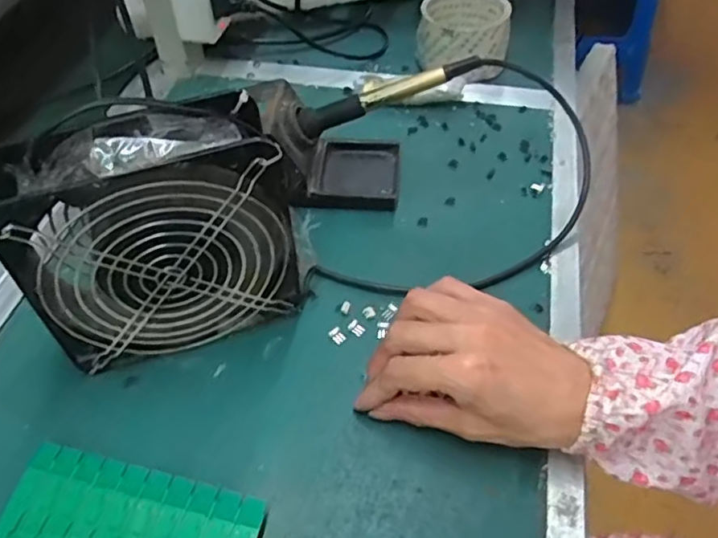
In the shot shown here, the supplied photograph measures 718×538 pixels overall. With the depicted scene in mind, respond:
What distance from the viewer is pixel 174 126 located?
1.092 ft

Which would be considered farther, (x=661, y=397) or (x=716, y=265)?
(x=716, y=265)

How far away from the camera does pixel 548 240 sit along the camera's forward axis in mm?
464

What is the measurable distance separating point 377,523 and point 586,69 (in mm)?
848

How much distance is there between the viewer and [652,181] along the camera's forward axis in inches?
61.07

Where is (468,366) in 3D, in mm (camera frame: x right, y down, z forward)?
(56, 50, 316)

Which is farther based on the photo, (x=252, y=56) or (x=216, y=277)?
(x=252, y=56)

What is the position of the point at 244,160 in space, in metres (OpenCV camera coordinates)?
(-0.060, -0.057, 0.321)

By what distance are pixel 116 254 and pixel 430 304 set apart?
17.5 cm

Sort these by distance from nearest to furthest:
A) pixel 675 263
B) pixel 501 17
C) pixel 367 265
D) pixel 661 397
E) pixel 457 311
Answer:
pixel 661 397
pixel 457 311
pixel 367 265
pixel 501 17
pixel 675 263

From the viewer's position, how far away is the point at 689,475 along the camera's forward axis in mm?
331

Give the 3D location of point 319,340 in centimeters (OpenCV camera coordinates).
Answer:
(-2.6, 4.8, 41.1)

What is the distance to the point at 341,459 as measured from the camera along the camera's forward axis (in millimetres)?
362

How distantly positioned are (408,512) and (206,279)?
0.576 ft

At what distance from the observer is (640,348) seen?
348 millimetres

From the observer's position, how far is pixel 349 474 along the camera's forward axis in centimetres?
35.6

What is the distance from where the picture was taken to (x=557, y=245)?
459mm

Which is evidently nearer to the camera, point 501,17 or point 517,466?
point 517,466

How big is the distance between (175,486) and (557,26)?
22.99 inches

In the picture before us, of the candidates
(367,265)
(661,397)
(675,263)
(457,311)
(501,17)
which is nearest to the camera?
(661,397)

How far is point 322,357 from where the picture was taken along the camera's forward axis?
40.3 centimetres

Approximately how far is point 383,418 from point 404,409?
1.7 centimetres

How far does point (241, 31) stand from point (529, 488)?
516 mm
